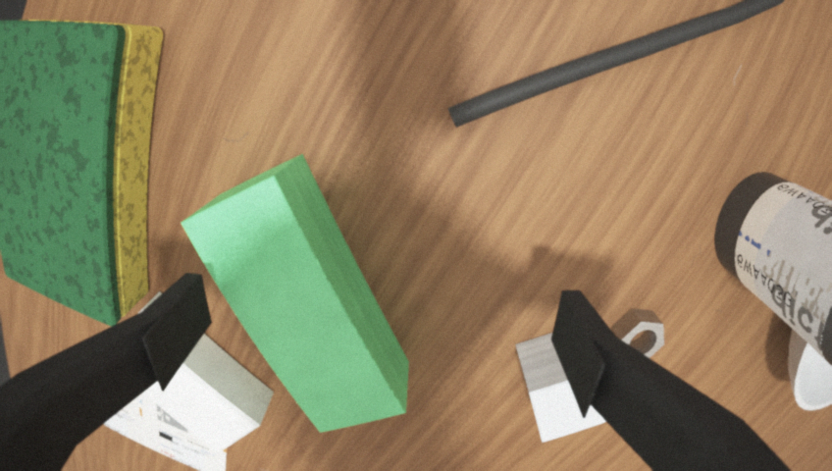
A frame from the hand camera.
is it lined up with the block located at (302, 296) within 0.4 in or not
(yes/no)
No.

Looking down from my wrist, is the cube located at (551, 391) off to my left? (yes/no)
No.

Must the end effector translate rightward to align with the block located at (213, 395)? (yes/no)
No.

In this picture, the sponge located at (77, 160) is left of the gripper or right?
Left.

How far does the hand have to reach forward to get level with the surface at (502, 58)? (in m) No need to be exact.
0.04 m.

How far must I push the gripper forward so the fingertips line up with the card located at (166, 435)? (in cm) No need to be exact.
4 cm.

